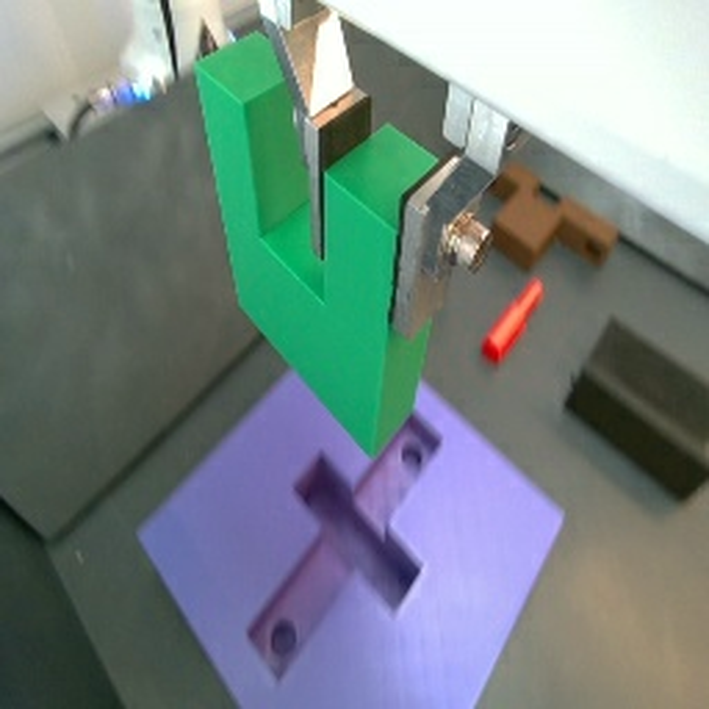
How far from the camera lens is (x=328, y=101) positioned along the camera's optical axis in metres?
0.13

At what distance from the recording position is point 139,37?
54.5 centimetres

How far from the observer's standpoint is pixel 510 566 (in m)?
0.31

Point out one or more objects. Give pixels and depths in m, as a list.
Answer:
- board (477, 533): 0.323 m

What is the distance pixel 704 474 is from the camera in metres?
0.36

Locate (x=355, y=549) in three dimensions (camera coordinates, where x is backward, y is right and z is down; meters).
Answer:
(-0.356, 0.008, 0.119)

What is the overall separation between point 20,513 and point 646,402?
580 millimetres

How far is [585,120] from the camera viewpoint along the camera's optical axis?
0.218 ft

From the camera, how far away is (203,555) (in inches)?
12.26

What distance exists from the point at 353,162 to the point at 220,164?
7.6cm

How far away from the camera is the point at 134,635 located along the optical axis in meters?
0.34

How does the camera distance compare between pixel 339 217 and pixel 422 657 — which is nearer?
pixel 339 217

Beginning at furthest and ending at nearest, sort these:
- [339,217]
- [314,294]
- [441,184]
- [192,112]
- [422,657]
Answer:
[192,112] → [422,657] → [314,294] → [339,217] → [441,184]

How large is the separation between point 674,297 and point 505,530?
1.196ft

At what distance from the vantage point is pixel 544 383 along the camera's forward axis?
1.485ft

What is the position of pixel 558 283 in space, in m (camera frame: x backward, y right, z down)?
(-0.521, 0.256, -0.067)

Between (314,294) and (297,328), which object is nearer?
(314,294)

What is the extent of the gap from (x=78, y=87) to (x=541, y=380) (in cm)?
81.0
